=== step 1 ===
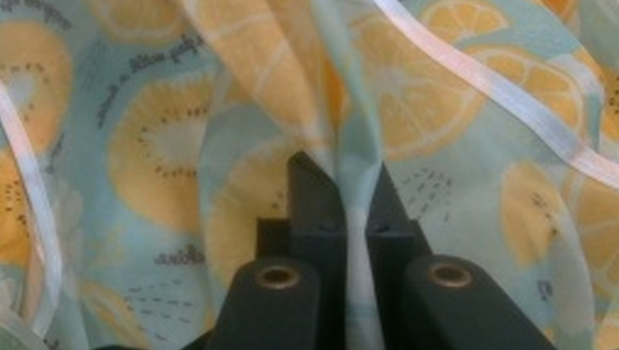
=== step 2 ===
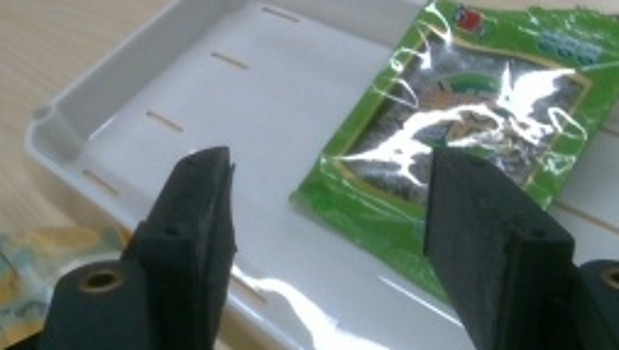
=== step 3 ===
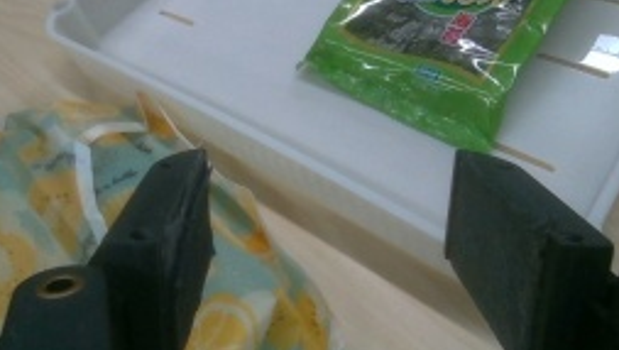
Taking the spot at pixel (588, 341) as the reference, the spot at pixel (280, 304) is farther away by 4.8 inches.
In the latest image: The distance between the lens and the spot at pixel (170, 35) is 13.4 inches.
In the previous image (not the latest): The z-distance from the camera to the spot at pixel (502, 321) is 2.9 inches.
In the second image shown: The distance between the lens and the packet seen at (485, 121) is 10.1 inches.
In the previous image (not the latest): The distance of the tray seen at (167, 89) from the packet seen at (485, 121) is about 8.0 inches.
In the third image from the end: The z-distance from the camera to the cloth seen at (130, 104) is 5.9 inches.
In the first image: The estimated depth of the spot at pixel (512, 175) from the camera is 5.1 inches.
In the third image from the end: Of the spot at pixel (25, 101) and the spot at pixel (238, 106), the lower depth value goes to the spot at pixel (238, 106).
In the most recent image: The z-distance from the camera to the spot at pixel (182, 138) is 11.0 inches.
